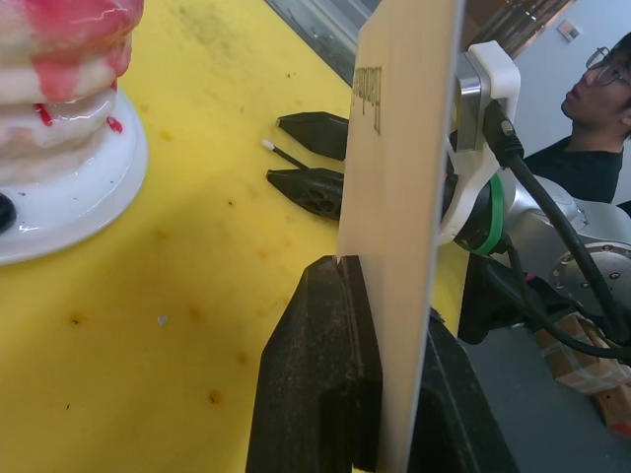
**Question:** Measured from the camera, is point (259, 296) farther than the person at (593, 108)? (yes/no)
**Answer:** no

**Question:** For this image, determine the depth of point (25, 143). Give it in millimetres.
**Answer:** It's 101 millimetres away.

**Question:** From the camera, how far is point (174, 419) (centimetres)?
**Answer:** Its depth is about 10.9 centimetres.

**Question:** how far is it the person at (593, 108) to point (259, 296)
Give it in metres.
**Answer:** Roughly 1.030 metres.

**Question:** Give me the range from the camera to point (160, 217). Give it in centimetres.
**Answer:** 14.7 centimetres, roughly.

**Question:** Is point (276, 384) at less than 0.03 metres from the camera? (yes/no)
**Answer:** no

